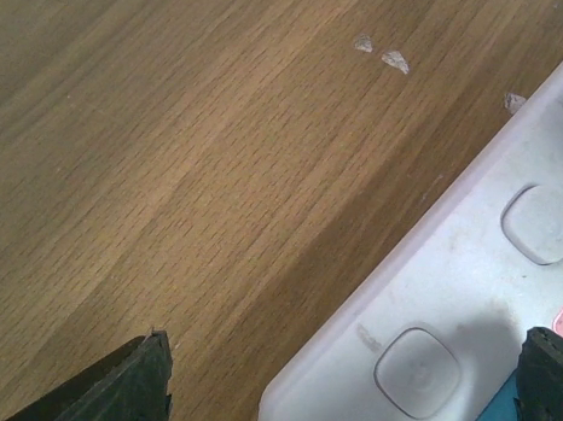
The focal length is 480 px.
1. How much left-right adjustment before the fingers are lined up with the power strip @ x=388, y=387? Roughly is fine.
right 9 millimetres
